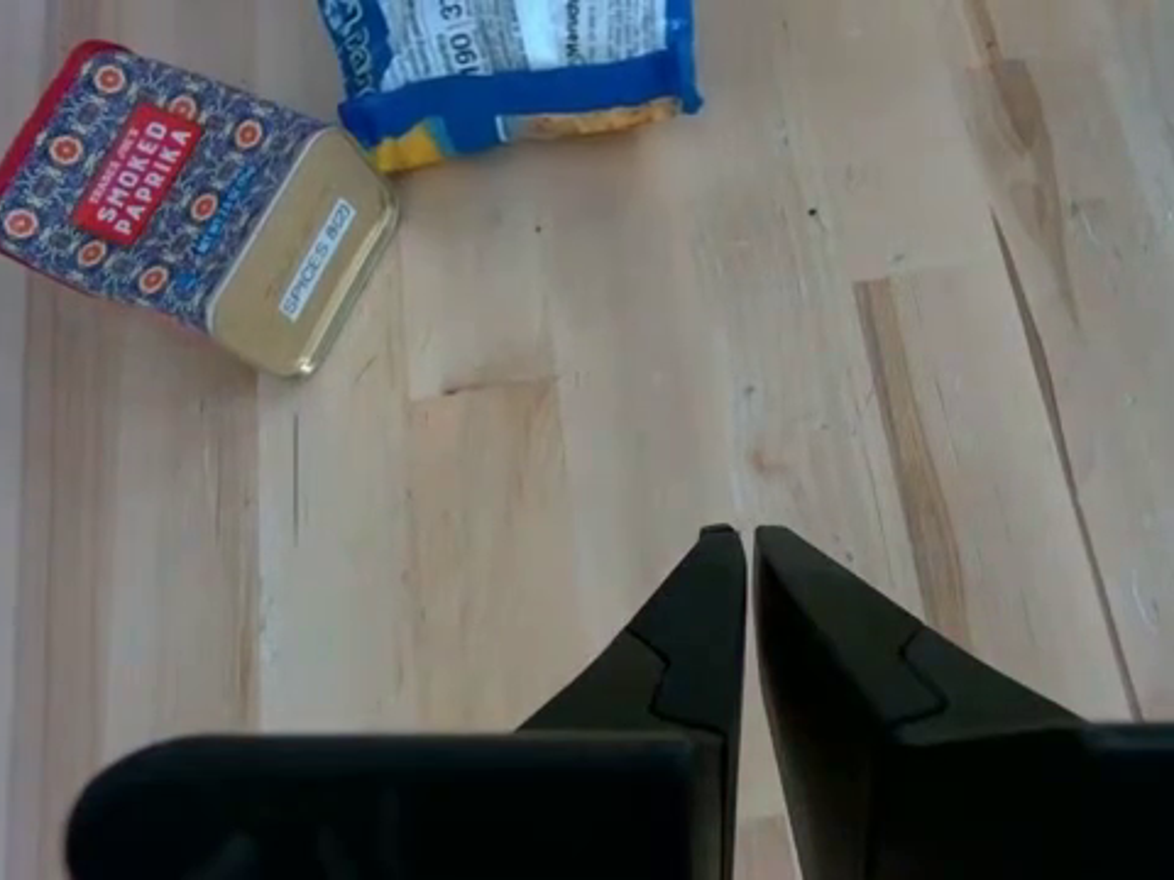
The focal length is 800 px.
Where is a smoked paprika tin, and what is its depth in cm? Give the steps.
Pixel: (187, 199)
Edge pixels: (145, 305), (236, 92)
Size in pixels = √((236 − 145)² + (305 − 92)²) = 232 px
Physical size ≈ 6.2 cm
Depth = focal length × physical size / size in pixels = 800 × 6.2 / 232 = 21.4 cm
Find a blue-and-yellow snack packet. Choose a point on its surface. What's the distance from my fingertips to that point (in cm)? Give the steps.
Where the fingertips would meet: at (762, 569), depth ≈ 10.9 cm
Blue-and-yellow snack packet: at (475, 74), depth ≈ 22.1 cm
Ahead = object depth − fingertip depth = 22.1 − 10.9 = 11.2 cm
Right of the fingertips ≈ -6.9 cm
Down from the fingertips ≈ -11.9 cm
Total distance = √(ahead² + right² + down²) = √(11.2² + (-6.9)² + (-11.9)²) = 17.7 cm
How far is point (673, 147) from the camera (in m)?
0.24
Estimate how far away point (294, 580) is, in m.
0.22
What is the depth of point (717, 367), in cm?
22.4
